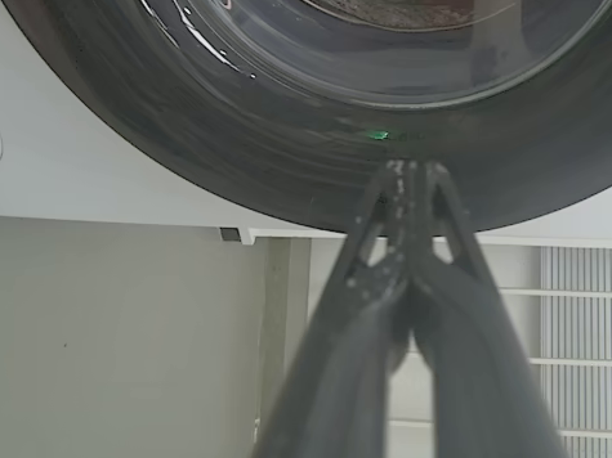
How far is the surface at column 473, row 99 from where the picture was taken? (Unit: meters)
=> That's 0.436 m.
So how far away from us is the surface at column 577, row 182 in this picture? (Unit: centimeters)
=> Depth: 42.4 cm.
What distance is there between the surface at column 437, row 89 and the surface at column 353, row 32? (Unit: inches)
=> The distance is about 3.1 in.
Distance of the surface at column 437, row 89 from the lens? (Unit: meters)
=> I'd estimate 0.449 m.
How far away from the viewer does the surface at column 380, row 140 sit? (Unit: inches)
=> The surface at column 380, row 140 sits about 18.0 in away.
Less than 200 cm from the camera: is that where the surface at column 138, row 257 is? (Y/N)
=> Y
